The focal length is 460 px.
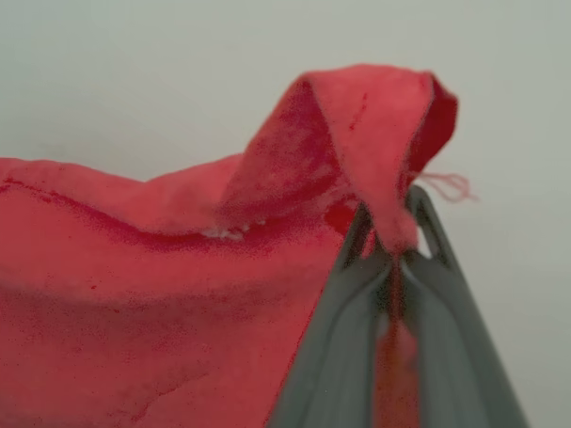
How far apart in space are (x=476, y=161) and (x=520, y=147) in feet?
0.094

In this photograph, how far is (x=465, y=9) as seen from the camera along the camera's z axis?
10.06 inches

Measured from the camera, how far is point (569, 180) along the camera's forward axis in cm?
25.2

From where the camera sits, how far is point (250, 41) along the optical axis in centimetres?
32.0

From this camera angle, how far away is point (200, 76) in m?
0.342

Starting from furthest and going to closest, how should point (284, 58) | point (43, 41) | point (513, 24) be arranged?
point (43, 41) → point (284, 58) → point (513, 24)

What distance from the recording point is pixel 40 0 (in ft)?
1.267

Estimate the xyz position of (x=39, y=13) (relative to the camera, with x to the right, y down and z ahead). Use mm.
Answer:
(-189, -157, 390)

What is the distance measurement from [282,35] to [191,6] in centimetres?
7.2

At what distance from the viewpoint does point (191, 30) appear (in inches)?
13.26

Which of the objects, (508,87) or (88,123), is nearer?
(508,87)

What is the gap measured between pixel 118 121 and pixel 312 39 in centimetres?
17.0

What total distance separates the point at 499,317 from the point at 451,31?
0.192 m

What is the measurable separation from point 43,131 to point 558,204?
400mm

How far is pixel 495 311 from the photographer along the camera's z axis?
0.296 meters

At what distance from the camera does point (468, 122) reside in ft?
0.884

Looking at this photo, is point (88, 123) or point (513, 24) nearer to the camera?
point (513, 24)

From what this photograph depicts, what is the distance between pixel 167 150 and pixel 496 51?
0.247 metres

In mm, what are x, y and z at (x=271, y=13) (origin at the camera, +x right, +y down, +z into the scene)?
(-10, -135, 309)

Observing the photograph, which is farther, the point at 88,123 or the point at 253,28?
the point at 88,123

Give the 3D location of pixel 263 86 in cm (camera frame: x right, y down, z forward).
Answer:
(-1.5, -8.9, 32.3)

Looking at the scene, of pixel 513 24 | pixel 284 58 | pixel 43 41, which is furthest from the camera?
pixel 43 41

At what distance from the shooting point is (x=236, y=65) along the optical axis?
32.8 cm
